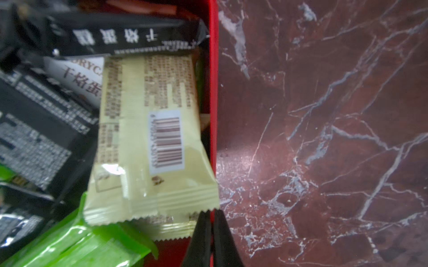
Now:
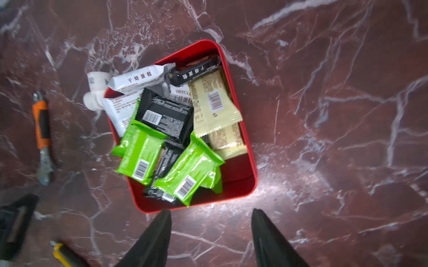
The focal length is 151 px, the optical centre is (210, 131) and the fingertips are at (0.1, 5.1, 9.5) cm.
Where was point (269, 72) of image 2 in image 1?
[273, 60]
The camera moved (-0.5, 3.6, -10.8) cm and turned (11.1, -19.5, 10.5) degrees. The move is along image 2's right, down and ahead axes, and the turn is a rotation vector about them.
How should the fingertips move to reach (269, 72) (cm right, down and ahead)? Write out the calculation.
Same point in image 1: (273, 60)
Lens distortion: small
With the camera's turn undone = (273, 60) rotated by (-11.1, 19.5, -10.5) degrees = (322, 66)
Shift in x = 322 - 269 = 53 px
Pixels from centre = 322 - 210 = 112 px
Depth = (focal length × move right - pixels from centre × move ahead) / shift = (151 × (-0.5) - 112 × (-10.8)) / 53 = (-75.5 - (-1209.6)) / 53 = 1134.1 / 53 = 21.4 cm
Right of the camera ≈ 8.4 cm
Down from the camera ≈ -7.8 cm
Offset = (right, down, depth) - fingertips = (8.4, -7.8, 21.4) - (0.1, 5.1, 9.5) = (8.3, -12.9, 11.9) cm
Is that point where the fingertips would close? no
